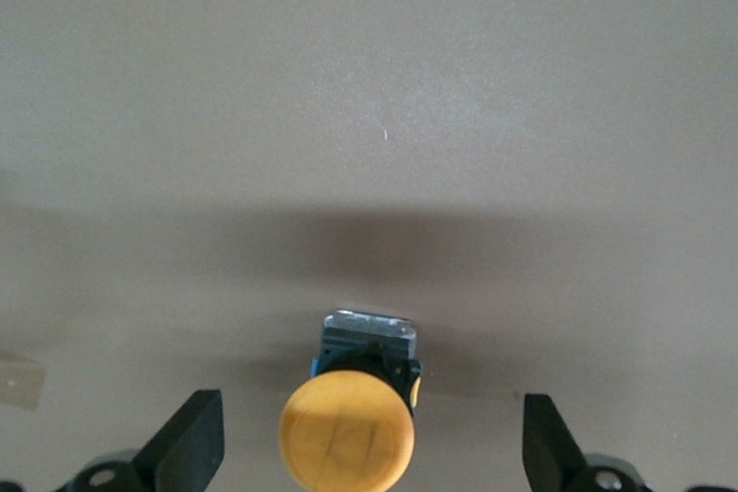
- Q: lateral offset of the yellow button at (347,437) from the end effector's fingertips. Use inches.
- 0.3 inches to the left
